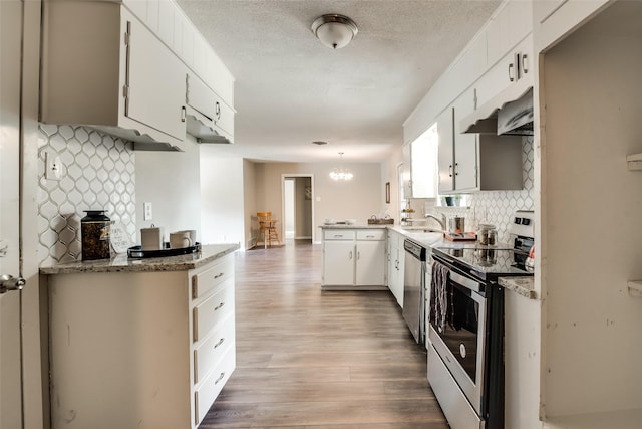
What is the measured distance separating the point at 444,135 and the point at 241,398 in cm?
256

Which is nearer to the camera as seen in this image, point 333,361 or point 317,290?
point 333,361

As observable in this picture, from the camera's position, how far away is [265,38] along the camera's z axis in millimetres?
2041

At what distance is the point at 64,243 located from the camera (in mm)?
1400

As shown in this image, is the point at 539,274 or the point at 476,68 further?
the point at 476,68

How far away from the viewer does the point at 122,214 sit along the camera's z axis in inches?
69.2

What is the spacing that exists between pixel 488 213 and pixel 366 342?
58.9 inches

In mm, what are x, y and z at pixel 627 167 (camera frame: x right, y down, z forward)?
(1034, -159, 981)

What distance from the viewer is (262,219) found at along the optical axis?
27.6 ft

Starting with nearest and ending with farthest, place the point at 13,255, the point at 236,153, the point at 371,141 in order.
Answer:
the point at 13,255 < the point at 371,141 < the point at 236,153

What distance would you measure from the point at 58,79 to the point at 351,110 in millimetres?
2970

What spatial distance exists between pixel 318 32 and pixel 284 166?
6.97 metres

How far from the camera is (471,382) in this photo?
1.31m

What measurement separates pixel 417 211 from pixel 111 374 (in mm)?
4202

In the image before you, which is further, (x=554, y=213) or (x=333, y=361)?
(x=333, y=361)

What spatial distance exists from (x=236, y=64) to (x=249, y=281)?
3014 millimetres

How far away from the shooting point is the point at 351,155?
23.9 feet

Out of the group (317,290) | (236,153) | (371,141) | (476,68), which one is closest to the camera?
(476,68)

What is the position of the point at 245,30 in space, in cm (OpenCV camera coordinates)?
(-51, -123, 195)

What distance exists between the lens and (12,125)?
3.76 feet

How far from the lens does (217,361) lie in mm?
1702

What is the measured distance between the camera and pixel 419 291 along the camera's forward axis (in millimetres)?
2334

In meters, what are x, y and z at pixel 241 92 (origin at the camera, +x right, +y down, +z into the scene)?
(-0.85, -1.29, 3.09)
